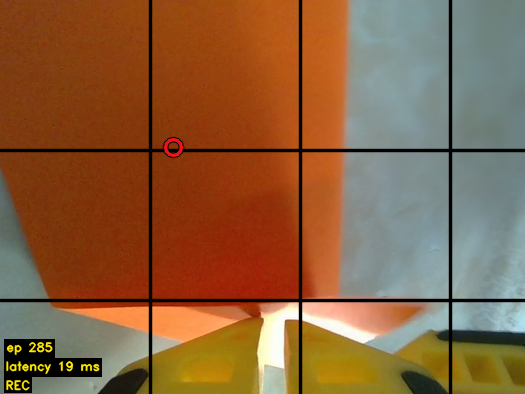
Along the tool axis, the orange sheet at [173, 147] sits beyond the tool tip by 0.016 m.
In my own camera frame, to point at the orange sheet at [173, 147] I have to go up.
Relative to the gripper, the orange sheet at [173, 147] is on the left.
